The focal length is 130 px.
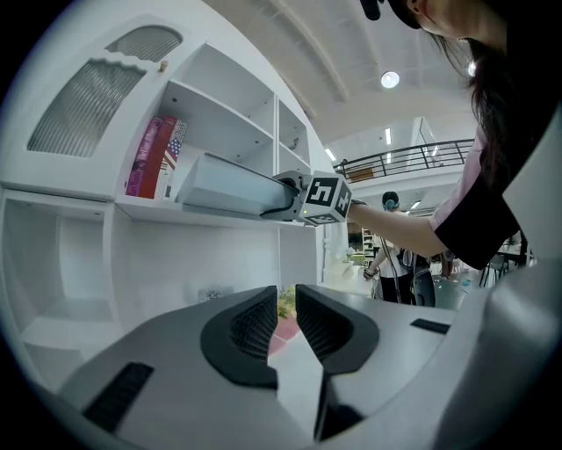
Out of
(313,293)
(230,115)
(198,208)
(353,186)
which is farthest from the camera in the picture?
(353,186)

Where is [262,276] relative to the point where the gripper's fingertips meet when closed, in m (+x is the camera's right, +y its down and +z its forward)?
(-0.118, 0.236, 0.559)

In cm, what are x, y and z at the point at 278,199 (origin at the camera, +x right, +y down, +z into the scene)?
(-0.9, -5.0, 30.0)

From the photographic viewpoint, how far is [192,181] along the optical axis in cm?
17.7

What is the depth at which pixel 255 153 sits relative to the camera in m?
0.521

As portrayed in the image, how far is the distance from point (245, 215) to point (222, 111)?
0.330 m

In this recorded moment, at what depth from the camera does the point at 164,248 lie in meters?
0.353

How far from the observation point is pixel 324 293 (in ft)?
0.271

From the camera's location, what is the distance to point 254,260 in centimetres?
64.2

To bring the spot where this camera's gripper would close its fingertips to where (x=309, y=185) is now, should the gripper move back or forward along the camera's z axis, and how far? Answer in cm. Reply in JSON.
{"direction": "forward", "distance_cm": 13.1}

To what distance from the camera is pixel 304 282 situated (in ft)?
2.175

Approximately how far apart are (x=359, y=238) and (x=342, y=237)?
369.0cm

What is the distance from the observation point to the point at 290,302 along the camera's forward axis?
378mm

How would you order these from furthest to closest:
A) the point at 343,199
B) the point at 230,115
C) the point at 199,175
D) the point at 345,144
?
the point at 345,144, the point at 230,115, the point at 343,199, the point at 199,175

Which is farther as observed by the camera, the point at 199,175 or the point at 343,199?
the point at 343,199

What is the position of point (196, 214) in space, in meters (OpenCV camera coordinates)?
(-0.198, -0.016, 0.272)

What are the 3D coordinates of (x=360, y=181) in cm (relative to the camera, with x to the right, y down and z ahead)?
(241.6, -125.8, 369.8)

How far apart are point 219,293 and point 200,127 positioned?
60.1 centimetres

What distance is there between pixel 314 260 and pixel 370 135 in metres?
6.321

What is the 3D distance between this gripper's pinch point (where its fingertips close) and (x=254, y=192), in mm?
194

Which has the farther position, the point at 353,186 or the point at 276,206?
the point at 353,186

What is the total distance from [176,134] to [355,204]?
1.635ft

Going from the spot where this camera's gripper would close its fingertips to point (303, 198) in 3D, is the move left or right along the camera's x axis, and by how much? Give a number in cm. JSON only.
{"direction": "right", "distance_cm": 3.4}

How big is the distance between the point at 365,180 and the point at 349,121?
2.756 m

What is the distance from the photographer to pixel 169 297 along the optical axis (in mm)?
339

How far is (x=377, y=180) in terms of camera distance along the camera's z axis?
3.372 metres

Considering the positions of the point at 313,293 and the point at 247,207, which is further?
the point at 247,207
